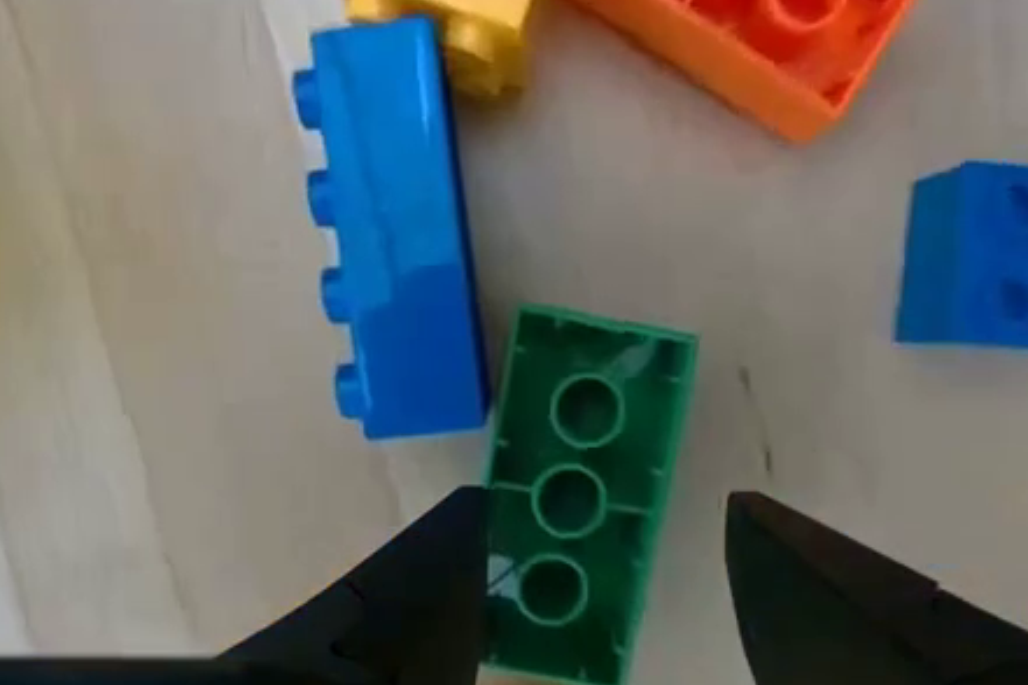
Which way should I push the green block located at (576, 497) to get it farther from the long blue block located at (392, 229): right or left, from the camera's view?
=> right
If the photo were rotated 180 degrees, which side of the green block located at (576, 497) would the small blue block located at (1019, 257) be on, left or right?
=> left
Sorting the long blue block located at (392, 229) and the orange block located at (758, 33) by pixel row counted from the top, largest first, which ends up first in the list: the orange block located at (758, 33) or the long blue block located at (392, 229)?
=> the long blue block
